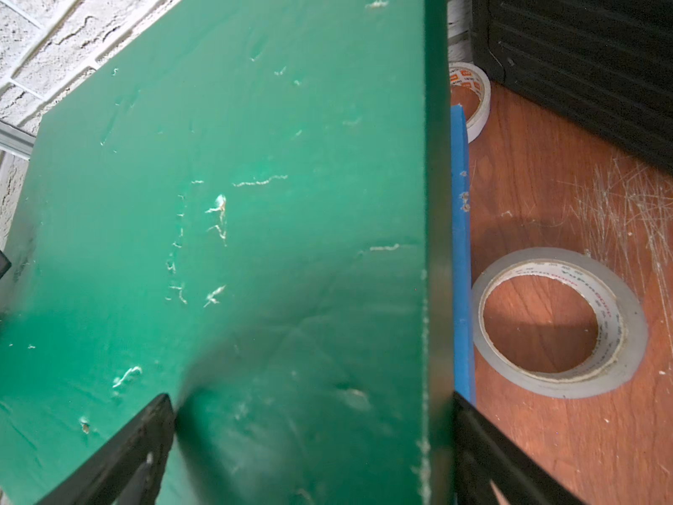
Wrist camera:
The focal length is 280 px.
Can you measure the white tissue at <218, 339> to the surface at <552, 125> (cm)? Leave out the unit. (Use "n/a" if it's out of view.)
n/a
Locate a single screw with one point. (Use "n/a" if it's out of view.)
n/a
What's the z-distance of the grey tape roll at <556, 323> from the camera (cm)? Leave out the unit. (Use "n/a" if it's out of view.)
24.8
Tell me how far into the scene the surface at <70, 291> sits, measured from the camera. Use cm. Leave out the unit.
14.8
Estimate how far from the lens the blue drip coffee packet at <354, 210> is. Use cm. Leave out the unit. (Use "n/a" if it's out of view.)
n/a
